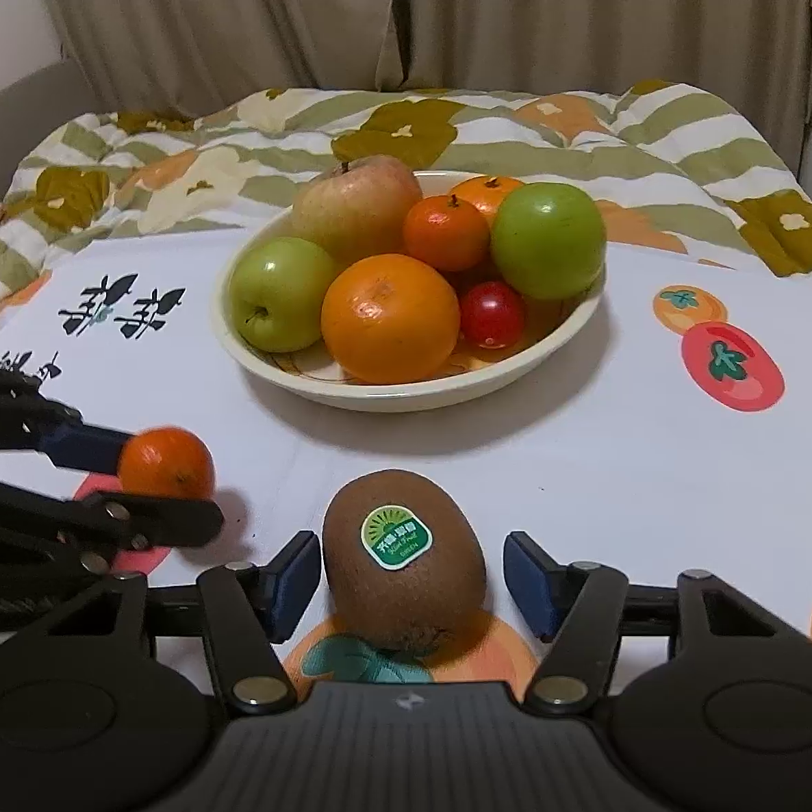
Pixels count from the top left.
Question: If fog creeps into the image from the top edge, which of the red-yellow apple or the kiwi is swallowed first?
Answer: The red-yellow apple

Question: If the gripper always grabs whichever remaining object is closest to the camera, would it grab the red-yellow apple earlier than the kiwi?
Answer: No

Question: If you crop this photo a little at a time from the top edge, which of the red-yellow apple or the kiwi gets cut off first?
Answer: The red-yellow apple

